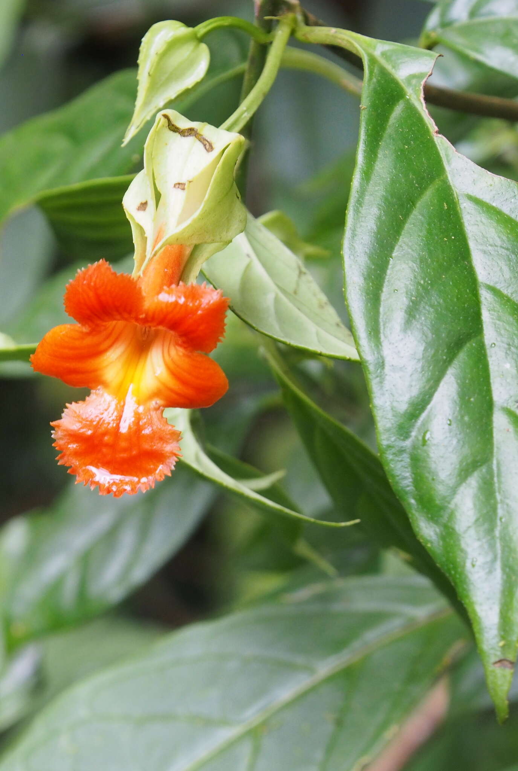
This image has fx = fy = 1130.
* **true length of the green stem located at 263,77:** 0.8 inches
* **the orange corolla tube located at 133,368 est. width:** 1.2 inches
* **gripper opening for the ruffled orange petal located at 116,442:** 0.8 inches
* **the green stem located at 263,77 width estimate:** 0.1 inches
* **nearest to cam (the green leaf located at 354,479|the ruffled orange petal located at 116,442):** the ruffled orange petal
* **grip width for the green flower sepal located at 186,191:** 0.7 inches
